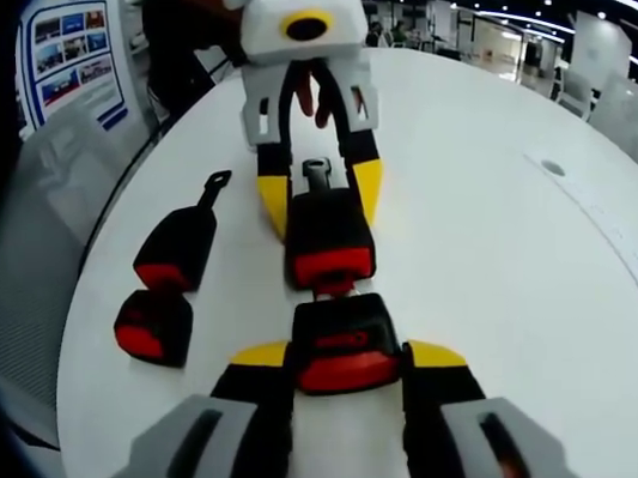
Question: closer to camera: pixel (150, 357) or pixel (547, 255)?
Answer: pixel (150, 357)

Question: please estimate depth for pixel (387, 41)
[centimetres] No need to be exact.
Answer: roughly 415 centimeters

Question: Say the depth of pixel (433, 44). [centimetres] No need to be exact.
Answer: roughly 381 centimeters

